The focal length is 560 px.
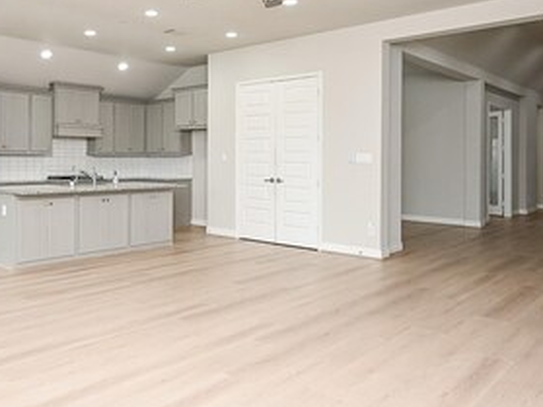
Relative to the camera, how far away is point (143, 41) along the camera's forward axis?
7.78m

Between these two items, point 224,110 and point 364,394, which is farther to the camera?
point 224,110

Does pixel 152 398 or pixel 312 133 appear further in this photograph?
pixel 312 133

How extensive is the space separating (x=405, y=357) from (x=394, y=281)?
226 centimetres

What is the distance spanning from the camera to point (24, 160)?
8.68 metres

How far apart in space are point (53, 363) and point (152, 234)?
4.25 metres

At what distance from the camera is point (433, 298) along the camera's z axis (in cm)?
537

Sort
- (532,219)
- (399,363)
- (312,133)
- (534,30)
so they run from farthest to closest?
(532,219) → (534,30) → (312,133) → (399,363)

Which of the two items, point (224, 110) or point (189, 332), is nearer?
point (189, 332)

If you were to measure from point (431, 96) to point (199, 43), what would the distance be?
197 inches

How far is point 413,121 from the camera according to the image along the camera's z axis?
11.4 metres

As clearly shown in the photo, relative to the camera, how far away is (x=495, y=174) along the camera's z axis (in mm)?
12427

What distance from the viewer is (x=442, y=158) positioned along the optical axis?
36.1 feet

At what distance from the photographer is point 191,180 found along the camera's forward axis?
10.1 meters

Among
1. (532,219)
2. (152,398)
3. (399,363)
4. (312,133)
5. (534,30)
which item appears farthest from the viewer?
(532,219)

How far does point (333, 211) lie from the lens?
24.8ft

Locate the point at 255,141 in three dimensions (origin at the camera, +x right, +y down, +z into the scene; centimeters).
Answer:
(-27, -92, 824)

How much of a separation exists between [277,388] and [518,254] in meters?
5.69

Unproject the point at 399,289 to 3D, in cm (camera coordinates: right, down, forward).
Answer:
(115, 80, 570)

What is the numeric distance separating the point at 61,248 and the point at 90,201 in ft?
2.27

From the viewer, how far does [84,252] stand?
21.5ft

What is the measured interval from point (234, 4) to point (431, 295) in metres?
3.51

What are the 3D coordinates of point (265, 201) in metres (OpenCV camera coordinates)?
(-0.14, -0.04, 8.18)
